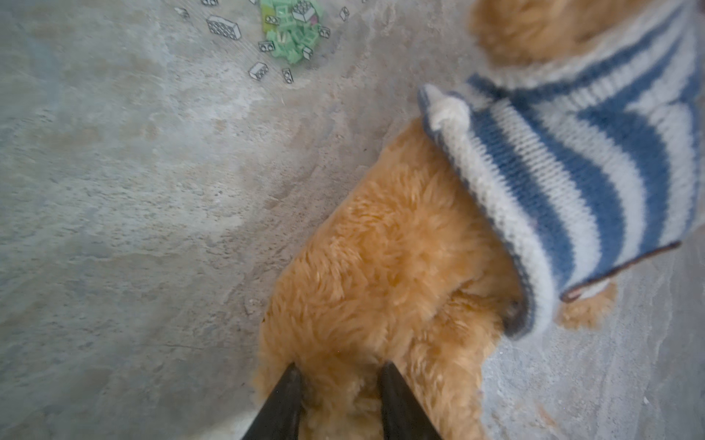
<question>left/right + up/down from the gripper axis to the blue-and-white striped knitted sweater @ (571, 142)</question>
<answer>7.3 cm to the right, 7.7 cm up</answer>
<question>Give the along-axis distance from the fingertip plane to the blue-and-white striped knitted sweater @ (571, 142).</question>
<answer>1.8 cm</answer>
